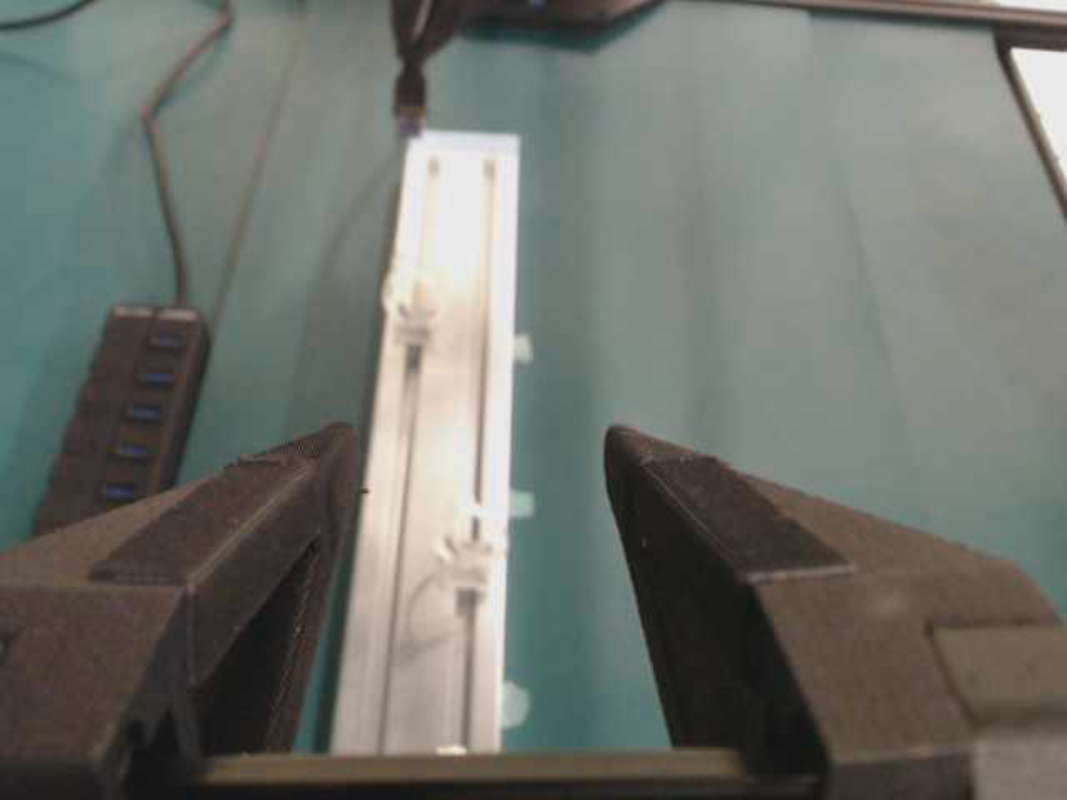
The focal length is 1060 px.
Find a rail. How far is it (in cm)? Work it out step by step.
Position in the image: (425, 552)
Opposite edges: (369, 442), (511, 447)
Size in pixels = sqrt((511 - 369)**2 + (447 - 442)**2) = 142 px
Real size ~ 6.2 cm
Distance = focal length * real size / size in pixels = 1060 * 6.2 / 142 = 46.3 cm
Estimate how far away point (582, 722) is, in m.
0.410
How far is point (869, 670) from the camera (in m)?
0.089
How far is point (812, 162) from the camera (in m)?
0.634
